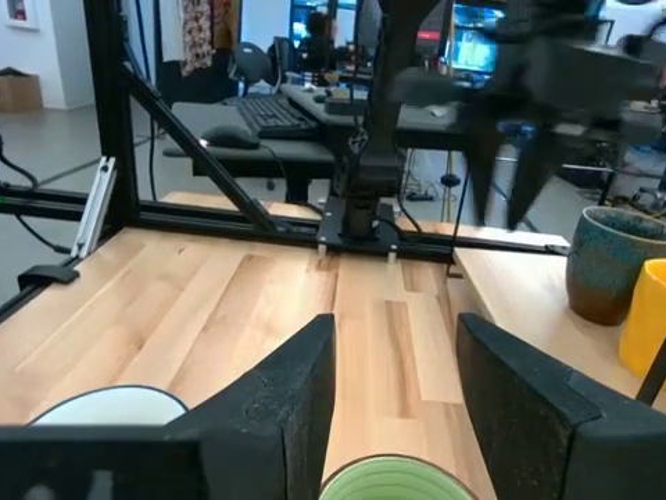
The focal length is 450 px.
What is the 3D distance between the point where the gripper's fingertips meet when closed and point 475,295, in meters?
0.46

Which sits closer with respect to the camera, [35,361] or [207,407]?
[207,407]

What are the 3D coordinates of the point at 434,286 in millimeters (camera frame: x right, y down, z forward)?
(145, 52, 628)

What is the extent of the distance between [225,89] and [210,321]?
3.87 meters

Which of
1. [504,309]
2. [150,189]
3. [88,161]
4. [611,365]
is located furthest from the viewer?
[88,161]

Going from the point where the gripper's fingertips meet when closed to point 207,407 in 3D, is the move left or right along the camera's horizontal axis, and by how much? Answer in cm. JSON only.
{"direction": "left", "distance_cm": 3.4}

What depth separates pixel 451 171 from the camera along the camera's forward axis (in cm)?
136.5

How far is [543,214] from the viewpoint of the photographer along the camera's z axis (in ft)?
10.98

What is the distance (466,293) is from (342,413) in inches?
11.66

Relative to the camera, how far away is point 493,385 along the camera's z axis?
81 millimetres

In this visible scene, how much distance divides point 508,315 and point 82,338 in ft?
1.47

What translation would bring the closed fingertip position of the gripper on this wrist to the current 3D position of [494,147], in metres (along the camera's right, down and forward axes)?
(0.092, -0.088, 0.188)

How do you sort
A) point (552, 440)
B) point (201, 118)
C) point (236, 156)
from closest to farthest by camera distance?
point (552, 440)
point (236, 156)
point (201, 118)

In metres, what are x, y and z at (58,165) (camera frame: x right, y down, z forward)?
(-1.932, -0.594, 3.277)

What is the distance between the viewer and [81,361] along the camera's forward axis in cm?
43.1

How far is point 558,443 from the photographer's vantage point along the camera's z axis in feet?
0.20

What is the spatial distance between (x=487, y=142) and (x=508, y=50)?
6.1cm

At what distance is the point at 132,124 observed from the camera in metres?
0.68

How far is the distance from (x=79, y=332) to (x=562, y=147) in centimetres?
47.3

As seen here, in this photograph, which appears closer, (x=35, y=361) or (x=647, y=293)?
(x=647, y=293)

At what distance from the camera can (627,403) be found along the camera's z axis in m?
0.06

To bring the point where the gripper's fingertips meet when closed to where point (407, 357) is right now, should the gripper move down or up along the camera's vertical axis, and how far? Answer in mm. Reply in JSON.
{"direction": "down", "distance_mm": 96}

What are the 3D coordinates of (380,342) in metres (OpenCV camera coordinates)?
(0.054, 0.103, 0.502)

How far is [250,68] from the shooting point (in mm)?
3433

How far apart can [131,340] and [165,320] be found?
0.05 m

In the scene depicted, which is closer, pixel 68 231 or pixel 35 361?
pixel 35 361

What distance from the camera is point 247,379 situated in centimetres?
7.1
